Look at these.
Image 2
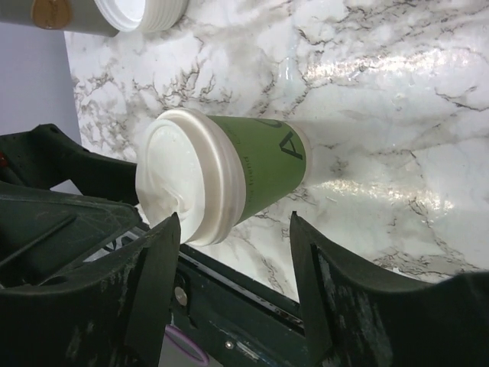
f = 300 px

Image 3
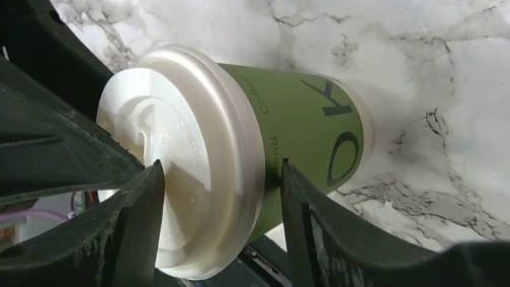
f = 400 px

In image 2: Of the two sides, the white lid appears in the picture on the left.
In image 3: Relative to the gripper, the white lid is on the left.
